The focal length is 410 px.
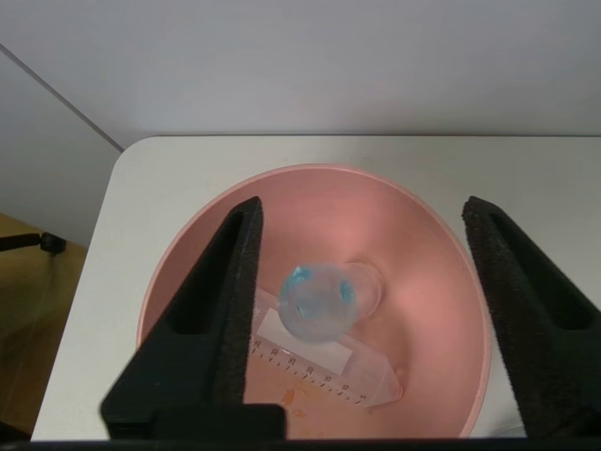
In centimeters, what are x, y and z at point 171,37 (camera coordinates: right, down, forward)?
(-6.7, -9.9, 21.8)

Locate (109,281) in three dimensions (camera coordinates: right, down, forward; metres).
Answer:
(-0.130, 0.038, 0.287)

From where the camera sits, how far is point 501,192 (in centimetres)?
24.7

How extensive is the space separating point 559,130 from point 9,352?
1.271 m

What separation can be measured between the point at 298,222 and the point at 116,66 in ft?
0.466

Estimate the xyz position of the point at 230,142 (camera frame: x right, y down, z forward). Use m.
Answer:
(-0.050, -0.061, 0.300)

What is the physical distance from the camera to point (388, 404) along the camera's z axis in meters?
0.203

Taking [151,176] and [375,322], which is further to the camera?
[151,176]

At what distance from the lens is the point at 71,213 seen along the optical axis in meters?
0.573

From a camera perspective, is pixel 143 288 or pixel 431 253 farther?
pixel 143 288

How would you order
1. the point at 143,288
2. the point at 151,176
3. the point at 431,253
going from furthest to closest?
the point at 151,176, the point at 143,288, the point at 431,253

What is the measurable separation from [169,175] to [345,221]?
15.0 centimetres

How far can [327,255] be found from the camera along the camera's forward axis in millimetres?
232

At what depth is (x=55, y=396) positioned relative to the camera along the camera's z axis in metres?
0.269

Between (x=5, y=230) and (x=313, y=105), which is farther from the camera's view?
(x=5, y=230)

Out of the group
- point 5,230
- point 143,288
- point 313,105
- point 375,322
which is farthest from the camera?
point 5,230

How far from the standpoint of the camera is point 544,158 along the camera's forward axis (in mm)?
249

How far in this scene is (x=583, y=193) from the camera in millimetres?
237

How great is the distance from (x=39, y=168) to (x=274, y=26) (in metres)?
0.329

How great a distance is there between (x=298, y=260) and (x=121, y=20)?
0.510 feet

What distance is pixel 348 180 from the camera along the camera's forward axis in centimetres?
19.8

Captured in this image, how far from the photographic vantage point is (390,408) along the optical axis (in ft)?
0.655
